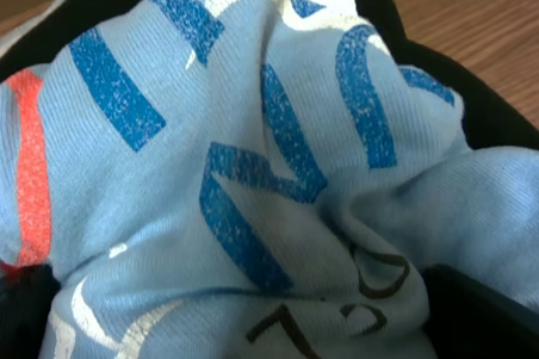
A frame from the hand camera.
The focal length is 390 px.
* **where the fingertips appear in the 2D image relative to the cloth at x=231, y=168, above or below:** below
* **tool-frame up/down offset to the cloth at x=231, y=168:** 30 mm up
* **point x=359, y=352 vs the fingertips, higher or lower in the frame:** lower
